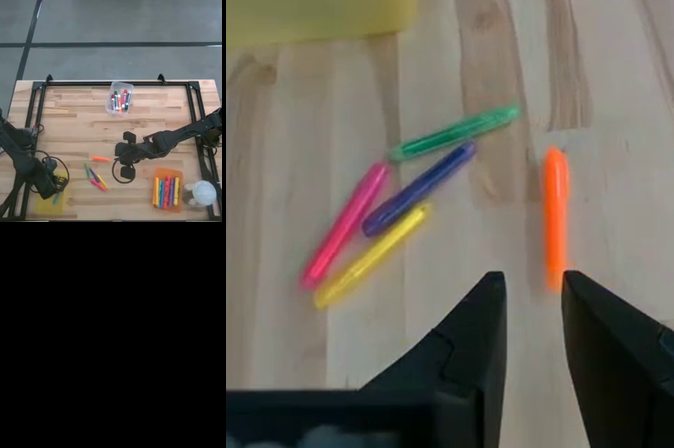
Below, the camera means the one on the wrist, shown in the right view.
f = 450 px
The surface at 510,198 appears at a camera distance of 281 mm.
The direct distance between the surface at 510,198 and the lone orange marker near 553,215 works out to 29 mm.
Comparing the surface at 562,95 with the surface at 532,363, the object at greater depth is the surface at 562,95.
In the comparison between the surface at 486,380 and the lone orange marker near 553,215, the closer to the camera is the surface at 486,380.
The distance between the lens and the surface at 624,31 is 311 mm.
The direct distance between the surface at 562,95 and the surface at 486,380 works out to 271 mm.
Along the camera's viewing axis, the surface at 637,172 is 274 mm out.
The straight-line distance between the surface at 637,172 and the surface at 532,363 is 134 mm.
